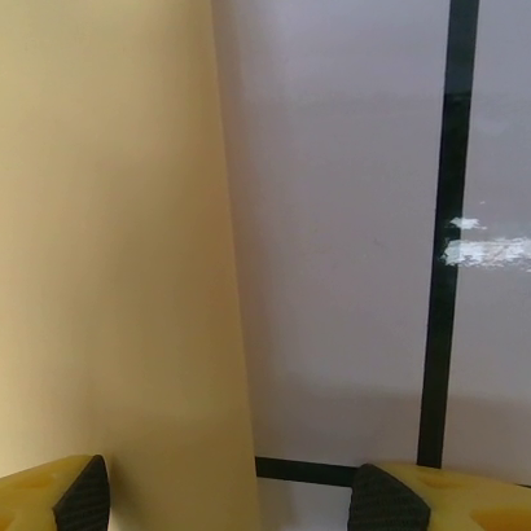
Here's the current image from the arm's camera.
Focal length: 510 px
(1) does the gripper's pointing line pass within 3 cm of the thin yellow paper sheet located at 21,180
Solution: no
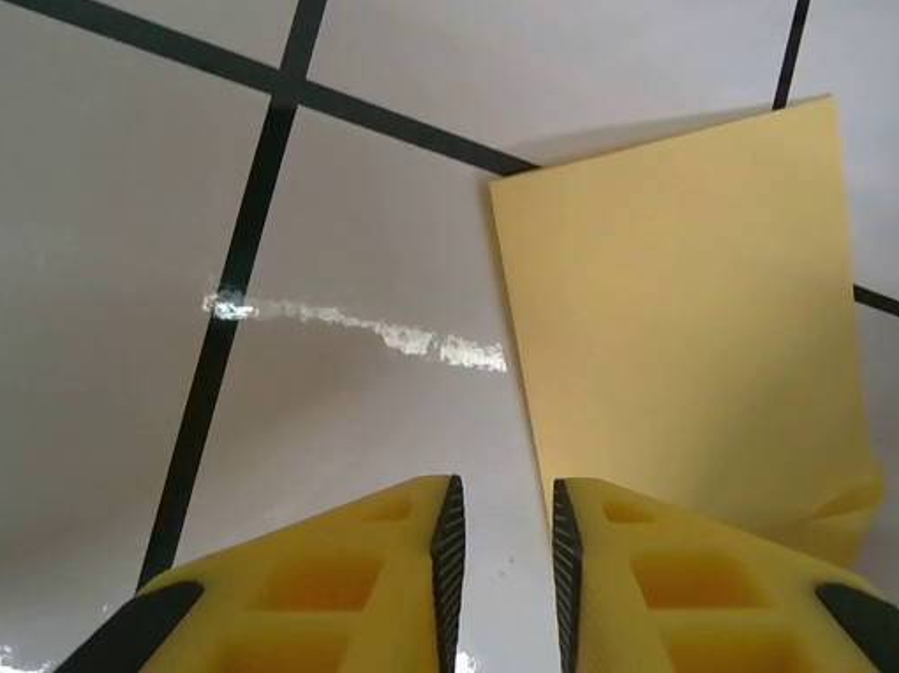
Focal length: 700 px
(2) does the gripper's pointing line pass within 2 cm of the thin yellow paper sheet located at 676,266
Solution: no
